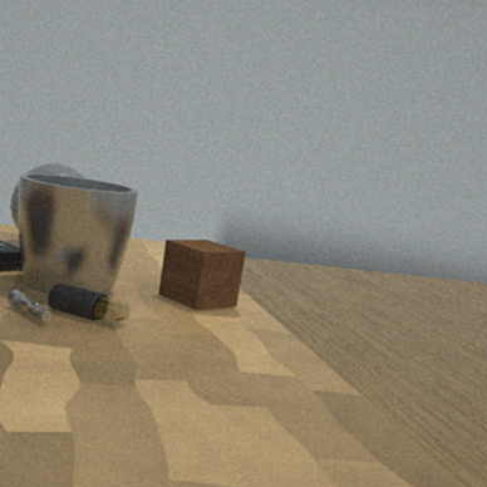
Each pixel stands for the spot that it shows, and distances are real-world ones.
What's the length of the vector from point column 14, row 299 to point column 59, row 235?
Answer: 5 cm
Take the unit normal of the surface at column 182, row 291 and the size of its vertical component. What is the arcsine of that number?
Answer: 0 degrees
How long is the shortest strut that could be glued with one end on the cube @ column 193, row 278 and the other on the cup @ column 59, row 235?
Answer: 2 cm
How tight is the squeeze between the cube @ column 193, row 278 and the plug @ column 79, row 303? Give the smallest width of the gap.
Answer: 6 cm
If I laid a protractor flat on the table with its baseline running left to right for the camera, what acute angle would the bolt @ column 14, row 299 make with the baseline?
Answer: 44 degrees
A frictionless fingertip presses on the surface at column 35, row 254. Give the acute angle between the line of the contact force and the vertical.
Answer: 80 degrees
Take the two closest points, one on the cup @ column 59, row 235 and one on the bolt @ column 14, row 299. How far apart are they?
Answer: 3 cm
